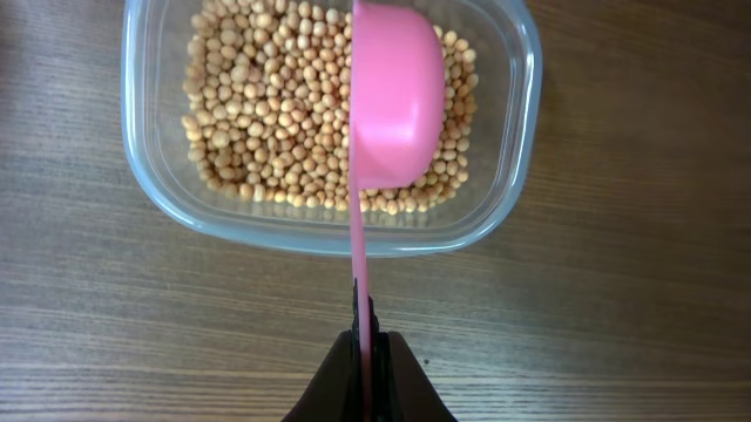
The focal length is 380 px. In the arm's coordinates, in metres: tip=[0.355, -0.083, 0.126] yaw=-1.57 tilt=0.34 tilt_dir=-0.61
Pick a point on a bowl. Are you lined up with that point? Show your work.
Bowl: pixel (277, 226)
Going straight down, the gripper lands at: (327, 233)
Offset right in the picture ≈ -0.025 m
Offset up in the picture ≈ 0.018 m
Picture right, in the arm's axes = (cos(yaw), sin(yaw)) = (cos(-1.57), sin(-1.57)) = (0.001, -1.000)
Picture up, in the arm's axes = (-sin(yaw), cos(yaw)) = (1.000, 0.001)
Move = offset right × picture right + offset up × picture up = -0.025 × (0.001, -1.000) + 0.018 × (1.000, 0.001) = (0.018, 0.025) m
Target = tip + move = (0.355, -0.083) + (0.018, 0.025) = (0.373, -0.058) m
Distance to move = √(0.018² + 0.025²) = 0.031 m
Lined up (within 0.02 m)? 0.031 ≥ 0.02, so no
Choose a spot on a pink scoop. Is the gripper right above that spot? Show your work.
Pink scoop: pixel (397, 58)
Going straight down, the gripper lands at: (327, 233)
Offset right in the picture ≈ 0.013 m
Offset up in the picture ≈ 0.076 m
Picture right, in the arm's axes = (cos(yaw), sin(yaw)) = (cos(-1.57), sin(-1.57)) = (0.001, -1.000)
Picture up, in the arm's axes = (-sin(yaw), cos(yaw)) = (1.000, 0.001)
Move = offset right × picture right + offset up × picture up = 0.013 × (0.001, -1.000) + 0.076 × (1.000, 0.001) = (0.076, -0.013) m
Target = tip + move = (0.355, -0.083) + (0.076, -0.013) = (0.431, -0.096) m
Distance to move = √(0.076² + (-0.013)²) = 0.077 m
Lined up (within 0.02 m)? 0.077 ≥ 0.02, so no
